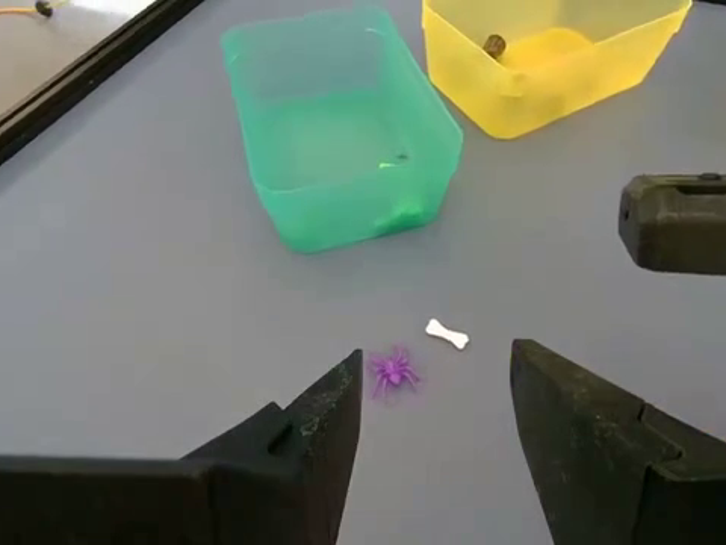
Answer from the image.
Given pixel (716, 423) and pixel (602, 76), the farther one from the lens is pixel (602, 76).
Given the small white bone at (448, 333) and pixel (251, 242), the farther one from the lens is pixel (251, 242).
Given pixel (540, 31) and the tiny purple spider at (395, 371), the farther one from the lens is pixel (540, 31).
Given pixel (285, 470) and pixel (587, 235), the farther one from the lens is pixel (587, 235).
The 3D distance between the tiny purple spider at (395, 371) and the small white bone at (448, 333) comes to 40 mm.
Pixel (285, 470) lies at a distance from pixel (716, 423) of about 292 mm.
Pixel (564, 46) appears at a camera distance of 456 mm.
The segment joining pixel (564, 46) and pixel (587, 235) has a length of 230 mm.
